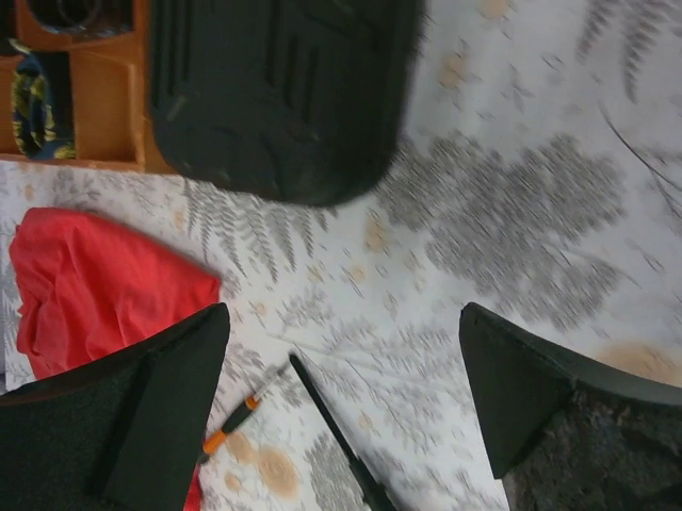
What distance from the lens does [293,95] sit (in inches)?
7.11

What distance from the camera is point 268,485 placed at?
0.325m

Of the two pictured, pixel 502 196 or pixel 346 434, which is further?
pixel 346 434

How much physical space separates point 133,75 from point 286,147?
0.237 m

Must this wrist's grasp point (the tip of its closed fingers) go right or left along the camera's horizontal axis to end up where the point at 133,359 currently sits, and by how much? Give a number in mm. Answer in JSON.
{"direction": "left", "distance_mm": 46}

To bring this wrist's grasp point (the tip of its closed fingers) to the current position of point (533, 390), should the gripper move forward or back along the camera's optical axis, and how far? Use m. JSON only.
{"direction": "back", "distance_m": 0.059}

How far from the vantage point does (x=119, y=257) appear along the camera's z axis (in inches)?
14.34

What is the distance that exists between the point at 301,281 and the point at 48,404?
21.9 centimetres

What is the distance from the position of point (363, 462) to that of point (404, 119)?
21.4 cm

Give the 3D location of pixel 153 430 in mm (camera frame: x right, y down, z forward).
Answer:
(-42, 38, 92)

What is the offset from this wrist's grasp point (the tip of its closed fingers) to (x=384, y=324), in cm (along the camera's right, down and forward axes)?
(2.4, 2.0, 10.0)

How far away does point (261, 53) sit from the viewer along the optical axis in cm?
18.6

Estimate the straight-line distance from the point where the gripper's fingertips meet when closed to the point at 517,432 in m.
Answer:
0.069

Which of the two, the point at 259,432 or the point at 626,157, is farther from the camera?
the point at 259,432

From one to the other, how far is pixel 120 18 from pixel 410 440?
12.64 inches

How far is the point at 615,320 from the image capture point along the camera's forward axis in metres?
0.185

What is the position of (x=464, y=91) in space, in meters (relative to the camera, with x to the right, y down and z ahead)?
(0.060, -0.085, 0.207)

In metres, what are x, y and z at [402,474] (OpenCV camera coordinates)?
(0.036, 0.132, 0.256)

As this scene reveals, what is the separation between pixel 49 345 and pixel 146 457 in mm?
427

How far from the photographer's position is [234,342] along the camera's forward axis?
32.3 cm

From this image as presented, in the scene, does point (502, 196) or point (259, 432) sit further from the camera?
point (259, 432)

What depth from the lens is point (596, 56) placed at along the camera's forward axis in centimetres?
17.6

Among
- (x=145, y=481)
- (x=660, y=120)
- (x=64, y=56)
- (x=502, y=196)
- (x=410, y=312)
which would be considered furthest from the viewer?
(x=64, y=56)

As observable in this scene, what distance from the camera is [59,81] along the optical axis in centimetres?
30.7

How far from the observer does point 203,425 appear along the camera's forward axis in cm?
12.3

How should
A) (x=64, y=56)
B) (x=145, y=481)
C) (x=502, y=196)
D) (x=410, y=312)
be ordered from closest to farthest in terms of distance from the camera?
1. (x=145, y=481)
2. (x=502, y=196)
3. (x=410, y=312)
4. (x=64, y=56)

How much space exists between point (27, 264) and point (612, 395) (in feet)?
1.648
